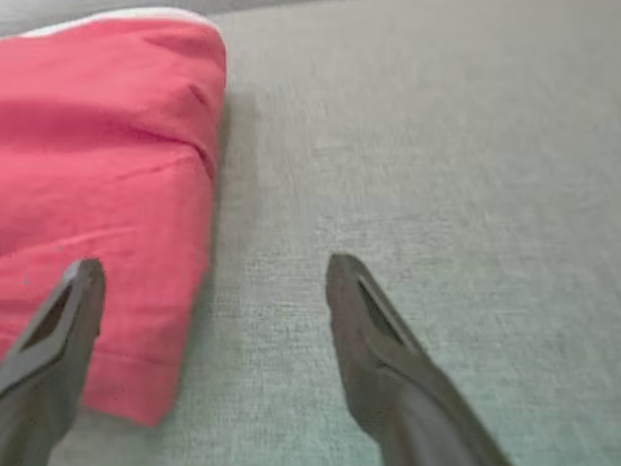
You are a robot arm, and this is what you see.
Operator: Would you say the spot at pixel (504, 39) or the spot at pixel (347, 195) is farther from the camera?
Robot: spot at pixel (504, 39)
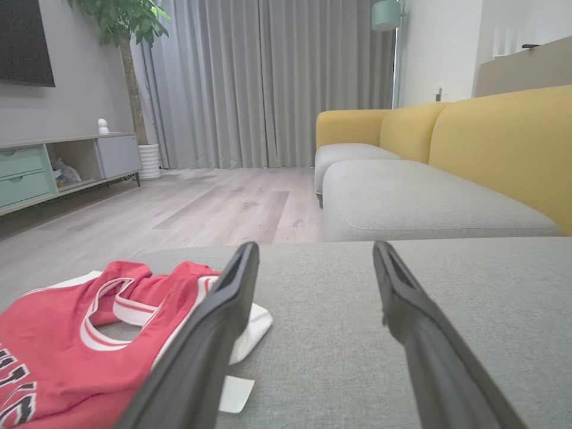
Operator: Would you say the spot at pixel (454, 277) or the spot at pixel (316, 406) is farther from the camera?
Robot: spot at pixel (454, 277)
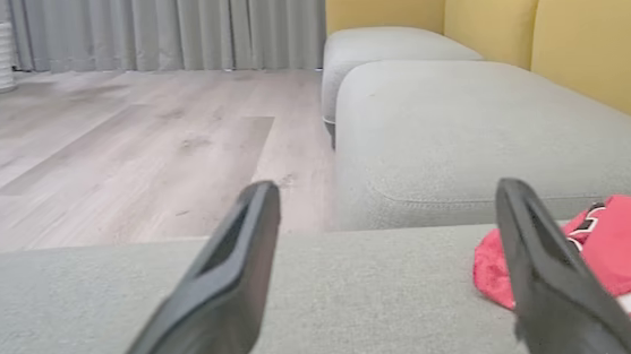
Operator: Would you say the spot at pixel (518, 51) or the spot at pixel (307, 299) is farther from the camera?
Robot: spot at pixel (518, 51)
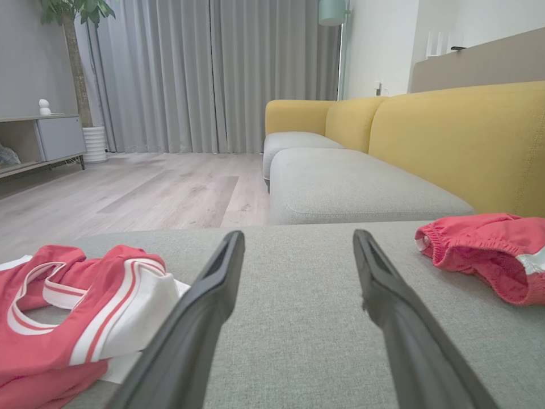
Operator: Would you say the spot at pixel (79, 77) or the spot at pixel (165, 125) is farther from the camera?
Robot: spot at pixel (165, 125)
